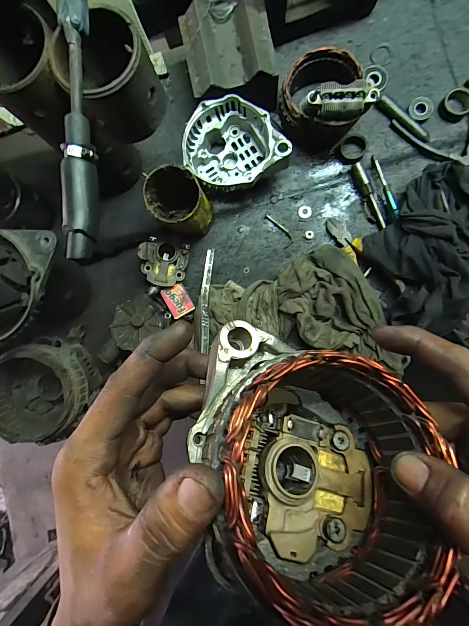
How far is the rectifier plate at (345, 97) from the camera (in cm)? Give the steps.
Edge pixels: (300, 104), (379, 97)
Physical size ~ 9.8 cm
Size in pixels = sqrt((379 - 300)**2 + (104 - 97)**2) = 79 px
Focal length ~ 310 px
Depth = focal length * physical size / size in pixels = 310 * 9.8 / 79 = 38.5 cm
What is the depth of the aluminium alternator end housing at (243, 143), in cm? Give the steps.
Edge pixels: (181, 145), (292, 145)
Physical size ~ 16.3 cm
Size in pixels = 292 - 181 = 111 px
Depth = focal length * physical size / size in pixels = 310 * 16.3 / 111 = 45.5 cm
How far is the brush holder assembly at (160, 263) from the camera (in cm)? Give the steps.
Edge pixels: (137, 255), (189, 255)
Physical size ~ 8.1 cm
Size in pixels = 189 - 137 = 52 px
Depth = focal length * physical size / size in pixels = 310 * 8.1 / 52 = 48.3 cm
